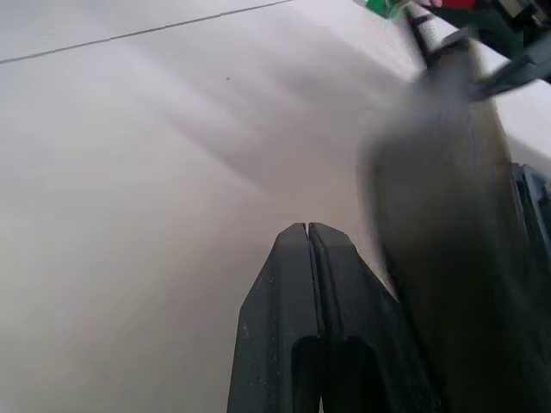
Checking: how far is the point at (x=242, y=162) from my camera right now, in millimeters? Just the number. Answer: 146
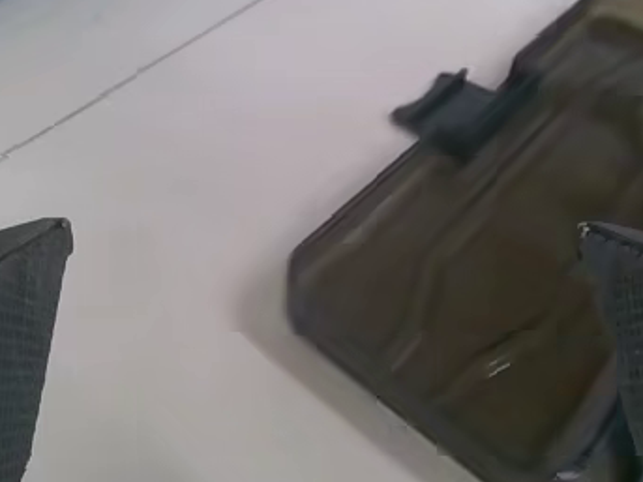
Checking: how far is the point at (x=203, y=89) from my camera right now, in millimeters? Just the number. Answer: 254
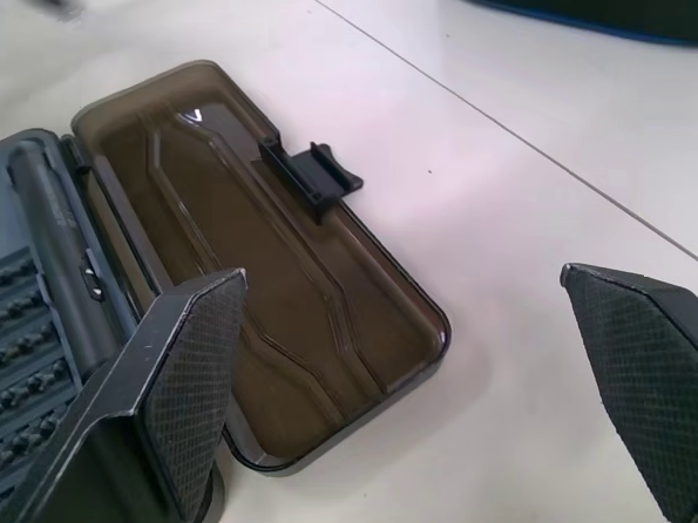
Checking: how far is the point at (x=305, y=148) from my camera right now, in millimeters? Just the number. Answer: 237
